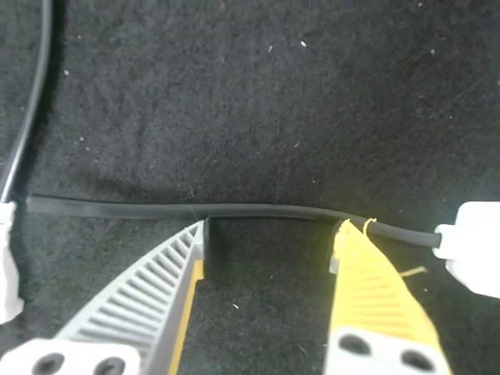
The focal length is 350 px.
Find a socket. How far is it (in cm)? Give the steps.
Pixel: (476, 247)
Edge pixels: (466, 202), (466, 287)
Span in pixels = 287 − 202 = 85 px
Physical span ≈ 2.7 cm
Depth = focal length × physical span ÷ span in pixels = 350 × 2.7 ÷ 85 = 11.1 cm
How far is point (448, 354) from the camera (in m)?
0.137
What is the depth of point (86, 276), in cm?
12.4
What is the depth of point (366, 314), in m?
0.084
